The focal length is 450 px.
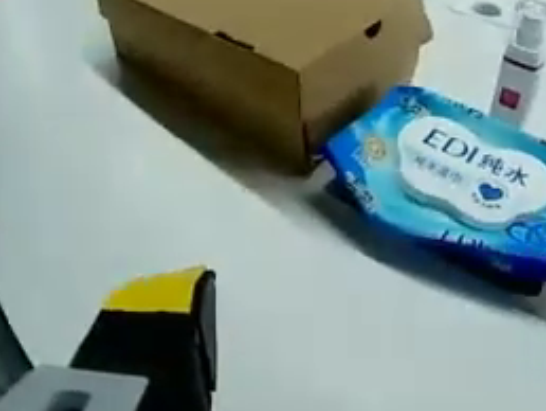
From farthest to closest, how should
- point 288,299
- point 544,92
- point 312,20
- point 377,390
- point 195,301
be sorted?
1. point 544,92
2. point 312,20
3. point 288,299
4. point 377,390
5. point 195,301

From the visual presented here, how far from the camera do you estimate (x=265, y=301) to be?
261 millimetres

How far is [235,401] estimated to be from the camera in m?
0.223

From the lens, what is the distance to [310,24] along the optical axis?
295mm

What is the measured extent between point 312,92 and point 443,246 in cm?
12.6

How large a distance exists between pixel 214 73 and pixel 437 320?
0.757 ft

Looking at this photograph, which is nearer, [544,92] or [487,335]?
[487,335]

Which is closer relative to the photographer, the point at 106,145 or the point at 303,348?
the point at 303,348

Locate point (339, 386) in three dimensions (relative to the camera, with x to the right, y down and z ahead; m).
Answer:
(0.029, 0.097, 0.222)

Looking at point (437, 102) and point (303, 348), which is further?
point (437, 102)

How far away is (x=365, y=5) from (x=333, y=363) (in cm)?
25.3

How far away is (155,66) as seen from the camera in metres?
0.403

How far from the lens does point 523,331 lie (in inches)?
8.71

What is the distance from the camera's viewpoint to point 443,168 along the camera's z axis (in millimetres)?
266

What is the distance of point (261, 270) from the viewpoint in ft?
0.908

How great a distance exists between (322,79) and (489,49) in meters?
0.254

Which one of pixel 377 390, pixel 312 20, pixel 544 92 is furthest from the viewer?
pixel 544 92

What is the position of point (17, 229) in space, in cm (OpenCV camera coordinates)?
(-20.0, 3.3, 31.0)

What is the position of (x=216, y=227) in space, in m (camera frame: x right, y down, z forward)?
(-0.038, 0.016, 0.302)

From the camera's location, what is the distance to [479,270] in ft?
0.805

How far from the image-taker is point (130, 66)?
1.480ft

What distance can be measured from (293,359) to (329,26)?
21.7cm

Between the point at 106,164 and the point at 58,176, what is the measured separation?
1.81 inches
